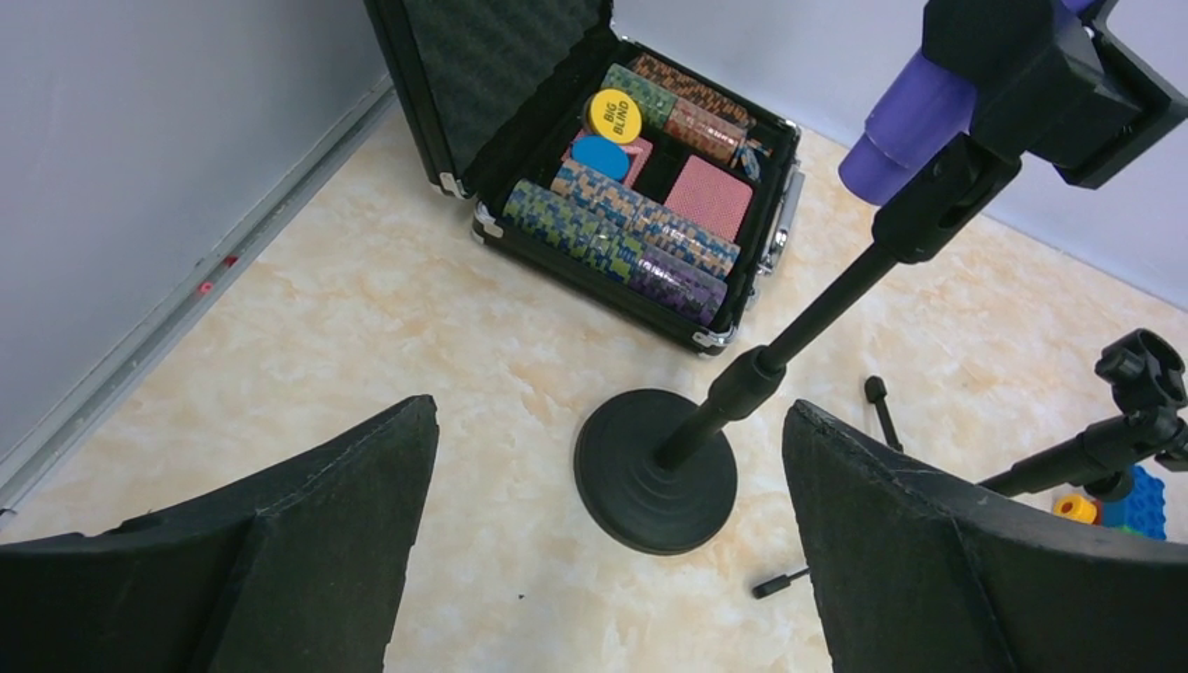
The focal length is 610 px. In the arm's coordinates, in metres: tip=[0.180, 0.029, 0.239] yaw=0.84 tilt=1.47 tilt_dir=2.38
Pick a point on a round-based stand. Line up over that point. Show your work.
Round-based stand: at (657, 508)
Going straight down, the gripper lands at: (483, 596)
Gap right in the image: about 0.099 m
Gap up in the image: about 0.054 m
Image right, in the arm's axes = (cos(yaw), sin(yaw)) = (cos(0.84), sin(0.84)) = (0.667, 0.745)
Image up, in the arm's axes = (-sin(yaw), cos(yaw)) = (-0.745, 0.667)
Move = gap right * image right + gap up * image up = 0.099 * (0.667, 0.745) + 0.054 * (-0.745, 0.667) = (0.026, 0.110) m
Target = tip + move = (0.180, 0.029) + (0.026, 0.110) = (0.206, 0.139) m
Distance to move = sqrt(0.026^2 + 0.110^2) = 0.113 m
Lined up already (within 0.02 m)? 0.113 >= 0.02, so no
